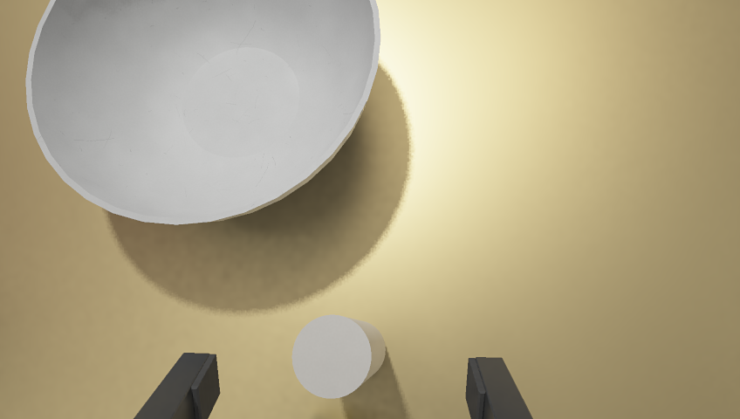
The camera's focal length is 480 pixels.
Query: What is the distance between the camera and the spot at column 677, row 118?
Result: 10.8 inches
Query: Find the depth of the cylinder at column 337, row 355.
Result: 7.2 inches
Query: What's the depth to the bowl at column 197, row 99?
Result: 12.0 inches
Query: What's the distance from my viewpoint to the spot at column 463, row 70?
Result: 11.6 inches
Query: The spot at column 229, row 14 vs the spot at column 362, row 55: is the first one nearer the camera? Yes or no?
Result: no
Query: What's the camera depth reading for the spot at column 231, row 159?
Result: 11.5 inches
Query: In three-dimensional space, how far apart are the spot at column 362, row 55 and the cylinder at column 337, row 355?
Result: 6.3 inches
